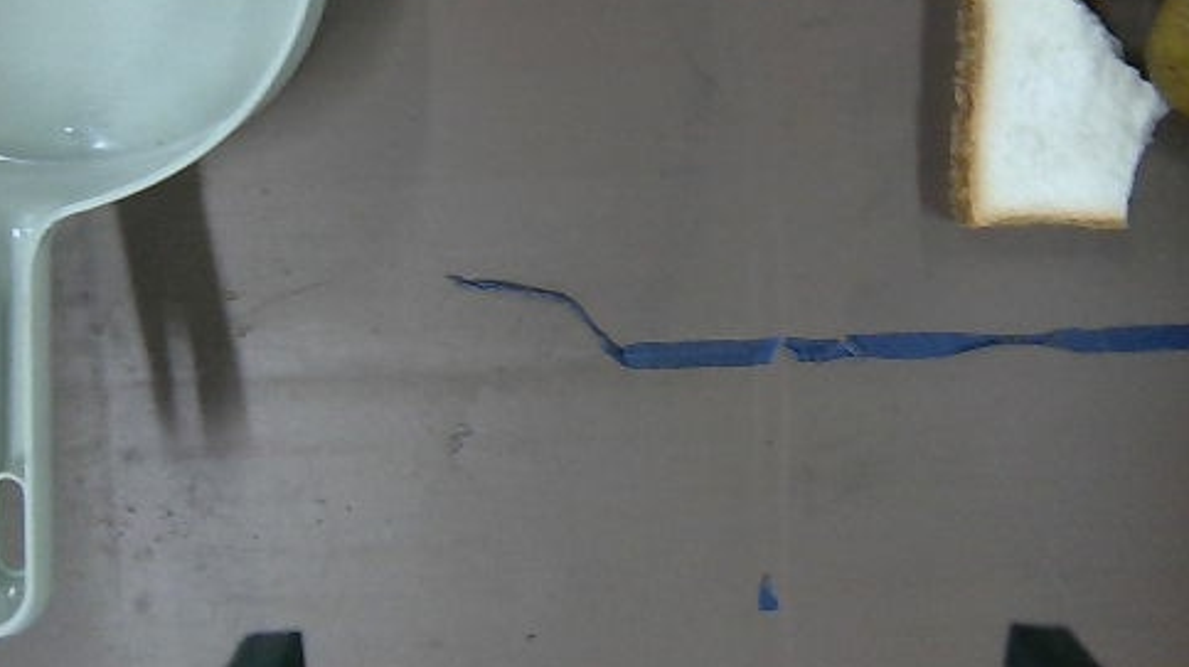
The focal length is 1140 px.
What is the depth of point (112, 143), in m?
0.422
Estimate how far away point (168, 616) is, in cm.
44.5
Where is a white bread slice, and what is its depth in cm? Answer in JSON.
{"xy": [1057, 119], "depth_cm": 40.1}
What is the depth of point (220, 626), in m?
0.445
